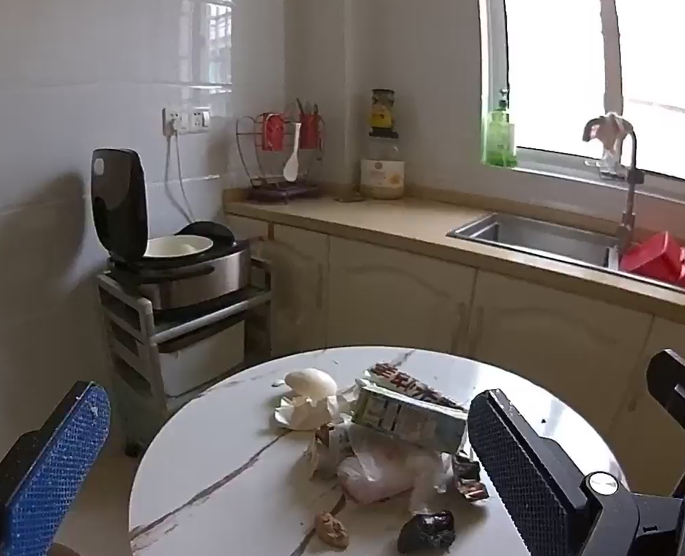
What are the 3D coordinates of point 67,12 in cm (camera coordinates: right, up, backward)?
(-65.5, 66.6, -78.0)

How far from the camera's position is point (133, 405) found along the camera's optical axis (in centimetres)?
109.1

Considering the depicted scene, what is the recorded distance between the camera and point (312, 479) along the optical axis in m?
0.42

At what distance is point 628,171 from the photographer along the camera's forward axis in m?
1.00

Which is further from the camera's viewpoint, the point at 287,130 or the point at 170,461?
the point at 287,130

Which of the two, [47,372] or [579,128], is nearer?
[47,372]

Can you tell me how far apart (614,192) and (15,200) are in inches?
64.89

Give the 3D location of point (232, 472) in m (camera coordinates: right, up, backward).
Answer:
(-0.110, -0.205, -0.419)

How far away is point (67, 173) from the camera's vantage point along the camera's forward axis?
91.3 centimetres

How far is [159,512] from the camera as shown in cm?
35.3

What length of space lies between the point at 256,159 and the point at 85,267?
0.63 meters

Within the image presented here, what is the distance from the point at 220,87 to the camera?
1.23m

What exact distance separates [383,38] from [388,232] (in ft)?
2.72

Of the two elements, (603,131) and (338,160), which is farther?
(338,160)

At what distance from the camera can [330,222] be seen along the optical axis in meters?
1.13

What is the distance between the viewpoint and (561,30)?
117.5cm

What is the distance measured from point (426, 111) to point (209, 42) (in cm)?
75.4
